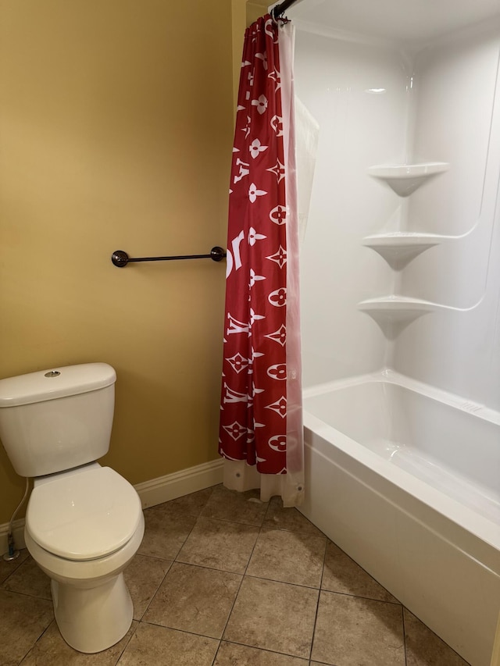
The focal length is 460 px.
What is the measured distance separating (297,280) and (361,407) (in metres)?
0.96

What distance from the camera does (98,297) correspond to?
1888mm

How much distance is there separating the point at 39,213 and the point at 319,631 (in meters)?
1.78

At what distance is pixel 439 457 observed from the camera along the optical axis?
2283 mm

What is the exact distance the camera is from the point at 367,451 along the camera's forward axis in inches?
69.5

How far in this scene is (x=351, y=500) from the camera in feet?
5.81

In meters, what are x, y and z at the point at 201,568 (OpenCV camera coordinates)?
(-0.19, 0.93, 1.83)

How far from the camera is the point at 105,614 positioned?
4.90ft

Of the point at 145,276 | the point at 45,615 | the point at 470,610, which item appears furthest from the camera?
the point at 145,276

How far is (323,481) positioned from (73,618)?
103cm

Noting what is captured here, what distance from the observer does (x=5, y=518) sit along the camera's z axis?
1871 mm

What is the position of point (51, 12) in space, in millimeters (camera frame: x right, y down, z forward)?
(-694, -1122, 1610)

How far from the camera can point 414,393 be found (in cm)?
242

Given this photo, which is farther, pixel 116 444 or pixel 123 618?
pixel 116 444

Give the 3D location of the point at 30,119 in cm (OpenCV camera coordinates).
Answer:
(-78, -76, 164)

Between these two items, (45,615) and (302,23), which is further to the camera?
(302,23)

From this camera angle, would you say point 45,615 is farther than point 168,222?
No

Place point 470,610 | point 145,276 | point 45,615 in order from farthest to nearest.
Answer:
point 145,276 → point 45,615 → point 470,610

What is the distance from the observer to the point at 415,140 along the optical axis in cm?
237

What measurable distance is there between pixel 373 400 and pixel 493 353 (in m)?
0.66

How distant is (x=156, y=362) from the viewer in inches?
82.3

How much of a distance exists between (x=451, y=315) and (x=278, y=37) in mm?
1462

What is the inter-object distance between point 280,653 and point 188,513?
801mm
